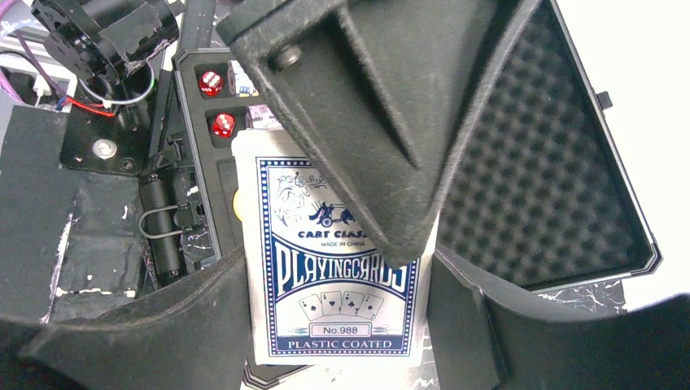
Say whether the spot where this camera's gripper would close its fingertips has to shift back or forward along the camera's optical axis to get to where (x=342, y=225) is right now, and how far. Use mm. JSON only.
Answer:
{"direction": "back", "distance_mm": 32}

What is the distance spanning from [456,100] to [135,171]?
0.353 m

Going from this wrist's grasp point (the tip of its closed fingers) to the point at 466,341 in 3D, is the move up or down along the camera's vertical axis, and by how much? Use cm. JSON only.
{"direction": "down", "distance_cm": 1.7}

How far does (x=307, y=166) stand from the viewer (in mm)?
108

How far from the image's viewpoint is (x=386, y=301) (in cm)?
12.8

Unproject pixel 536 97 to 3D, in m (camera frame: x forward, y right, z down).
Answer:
(0.374, 0.204, -0.109)

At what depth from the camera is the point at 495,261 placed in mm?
388

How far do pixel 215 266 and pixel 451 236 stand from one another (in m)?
0.340

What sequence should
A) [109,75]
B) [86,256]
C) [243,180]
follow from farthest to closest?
1. [86,256]
2. [109,75]
3. [243,180]

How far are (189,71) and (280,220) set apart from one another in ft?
0.974

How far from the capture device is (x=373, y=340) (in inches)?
5.30

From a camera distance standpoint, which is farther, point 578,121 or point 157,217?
point 578,121

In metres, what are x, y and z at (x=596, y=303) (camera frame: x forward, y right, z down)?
(0.563, 0.404, 0.169)

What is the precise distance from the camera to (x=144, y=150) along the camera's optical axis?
1.169 ft

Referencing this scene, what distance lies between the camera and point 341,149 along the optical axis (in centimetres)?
8.9

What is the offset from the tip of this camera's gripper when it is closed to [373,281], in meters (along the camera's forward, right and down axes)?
(-0.024, 0.012, 0.010)

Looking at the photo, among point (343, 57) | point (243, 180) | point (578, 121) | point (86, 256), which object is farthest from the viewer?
point (578, 121)

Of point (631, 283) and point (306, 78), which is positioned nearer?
point (306, 78)

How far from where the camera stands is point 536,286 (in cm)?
36.5

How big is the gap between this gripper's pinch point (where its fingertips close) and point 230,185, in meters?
0.229

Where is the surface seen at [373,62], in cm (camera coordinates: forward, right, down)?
(8.0, 0.6, -3.1)

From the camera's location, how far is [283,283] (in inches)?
4.88

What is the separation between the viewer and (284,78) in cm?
8.1

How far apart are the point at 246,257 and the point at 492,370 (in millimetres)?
79

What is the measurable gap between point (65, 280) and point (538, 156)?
474mm

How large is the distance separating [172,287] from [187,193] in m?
0.288

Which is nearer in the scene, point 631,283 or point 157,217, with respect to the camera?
point 157,217
